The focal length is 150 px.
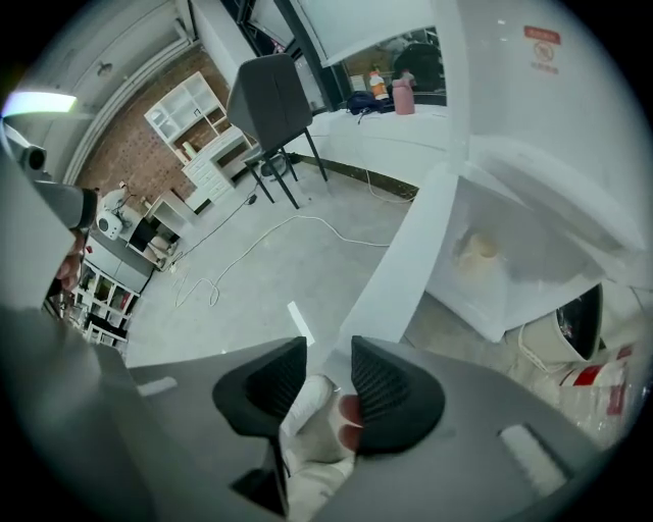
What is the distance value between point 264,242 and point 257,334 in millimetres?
572

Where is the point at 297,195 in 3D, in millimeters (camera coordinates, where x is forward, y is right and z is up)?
(1135, -207, 521)

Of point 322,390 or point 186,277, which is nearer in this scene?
point 322,390

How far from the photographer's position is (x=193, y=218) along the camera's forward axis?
2.345 m

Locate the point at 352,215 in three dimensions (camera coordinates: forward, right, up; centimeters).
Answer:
(77.5, 14.8, 24.2)

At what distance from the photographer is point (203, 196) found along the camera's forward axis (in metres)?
2.387

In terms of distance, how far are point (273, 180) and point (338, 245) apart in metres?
1.344

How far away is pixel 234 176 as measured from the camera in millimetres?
2497

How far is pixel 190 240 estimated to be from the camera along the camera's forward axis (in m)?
1.783

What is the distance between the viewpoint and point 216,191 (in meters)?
2.057

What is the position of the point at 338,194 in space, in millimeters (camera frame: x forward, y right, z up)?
(936, 90, 435)

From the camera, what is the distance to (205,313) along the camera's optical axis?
81.0 cm

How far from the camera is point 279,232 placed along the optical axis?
0.939 m

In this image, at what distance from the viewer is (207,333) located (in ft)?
2.332

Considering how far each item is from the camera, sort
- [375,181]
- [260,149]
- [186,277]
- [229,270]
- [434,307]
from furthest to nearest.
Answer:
[186,277], [229,270], [375,181], [260,149], [434,307]

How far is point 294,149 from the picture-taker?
1.457m

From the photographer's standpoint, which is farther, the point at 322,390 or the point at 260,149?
the point at 260,149

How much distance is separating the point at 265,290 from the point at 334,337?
0.413 m

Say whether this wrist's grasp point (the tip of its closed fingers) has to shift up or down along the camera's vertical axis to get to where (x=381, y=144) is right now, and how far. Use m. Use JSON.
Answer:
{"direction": "up", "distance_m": 0.583}

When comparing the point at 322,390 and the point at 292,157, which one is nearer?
the point at 322,390

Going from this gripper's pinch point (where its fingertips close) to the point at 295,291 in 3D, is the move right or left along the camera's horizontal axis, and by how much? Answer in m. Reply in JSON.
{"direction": "left", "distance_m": 0.117}

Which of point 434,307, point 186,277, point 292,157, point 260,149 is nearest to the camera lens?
point 434,307

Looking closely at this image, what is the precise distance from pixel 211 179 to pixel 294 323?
2578 millimetres

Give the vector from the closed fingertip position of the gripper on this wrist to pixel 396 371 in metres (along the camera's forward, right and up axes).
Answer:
(-0.047, 0.041, 0.001)

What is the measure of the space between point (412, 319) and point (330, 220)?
2.016ft

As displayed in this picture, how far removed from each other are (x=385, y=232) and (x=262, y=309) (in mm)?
646

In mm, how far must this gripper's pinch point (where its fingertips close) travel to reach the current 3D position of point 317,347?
451
